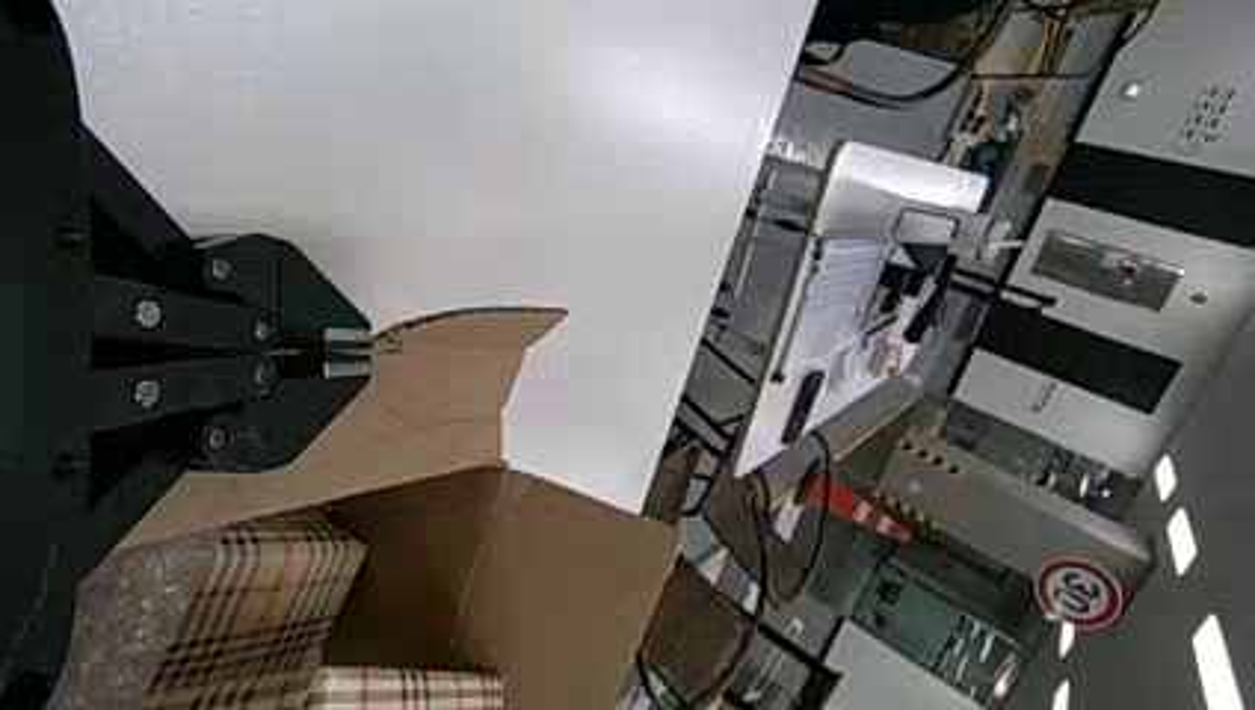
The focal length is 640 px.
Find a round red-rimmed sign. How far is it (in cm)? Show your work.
Location: (1078, 590)
Edges: (1071, 624), (1086, 560)
Span in the image = √((1086 − 1071)² + (624 − 560)²) = 66 px
Real span ≈ 42.9 cm
Distance from the camera = focal length × real span ÷ span in the image = 640 × 42.9 ÷ 66 = 416.0 cm
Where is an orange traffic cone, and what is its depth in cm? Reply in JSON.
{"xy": [859, 504], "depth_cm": 457.6}
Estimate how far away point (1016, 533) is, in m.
7.020
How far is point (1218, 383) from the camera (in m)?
7.096
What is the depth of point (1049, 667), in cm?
722.1
